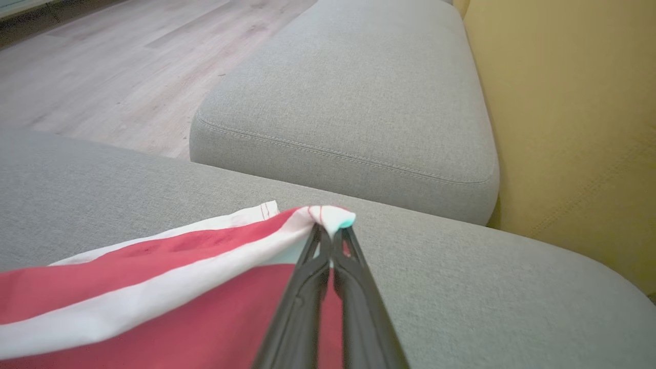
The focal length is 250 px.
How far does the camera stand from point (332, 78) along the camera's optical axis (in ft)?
1.56

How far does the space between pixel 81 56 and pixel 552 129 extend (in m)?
1.97

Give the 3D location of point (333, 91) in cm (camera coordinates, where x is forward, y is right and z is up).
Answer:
(45.3, 0.9, 20.5)

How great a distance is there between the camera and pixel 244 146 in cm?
42.7

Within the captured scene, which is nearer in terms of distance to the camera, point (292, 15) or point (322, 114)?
point (322, 114)

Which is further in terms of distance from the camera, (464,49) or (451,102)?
(464,49)

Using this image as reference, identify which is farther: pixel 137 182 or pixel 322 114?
pixel 322 114

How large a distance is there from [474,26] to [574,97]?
2.319ft

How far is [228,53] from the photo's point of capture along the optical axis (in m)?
1.35

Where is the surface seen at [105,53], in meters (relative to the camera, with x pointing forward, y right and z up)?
(1.279, -1.183, 0.806)

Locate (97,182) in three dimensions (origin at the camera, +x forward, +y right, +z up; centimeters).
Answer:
(27.4, -25.7, 2.5)

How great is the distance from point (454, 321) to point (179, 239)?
0.24m

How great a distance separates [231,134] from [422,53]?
0.49 metres

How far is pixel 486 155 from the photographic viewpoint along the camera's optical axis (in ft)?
1.37

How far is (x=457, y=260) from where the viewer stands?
0.25 meters

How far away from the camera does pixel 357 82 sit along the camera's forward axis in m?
0.47

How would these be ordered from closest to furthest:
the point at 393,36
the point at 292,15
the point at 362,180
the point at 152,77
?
the point at 362,180, the point at 393,36, the point at 152,77, the point at 292,15

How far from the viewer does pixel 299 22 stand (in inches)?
27.00

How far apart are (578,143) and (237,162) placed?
506mm

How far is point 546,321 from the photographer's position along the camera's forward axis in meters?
0.22

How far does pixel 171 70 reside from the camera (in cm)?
119.5

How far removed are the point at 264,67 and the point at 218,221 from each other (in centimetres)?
38.9

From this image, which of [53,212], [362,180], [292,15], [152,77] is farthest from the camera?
[292,15]
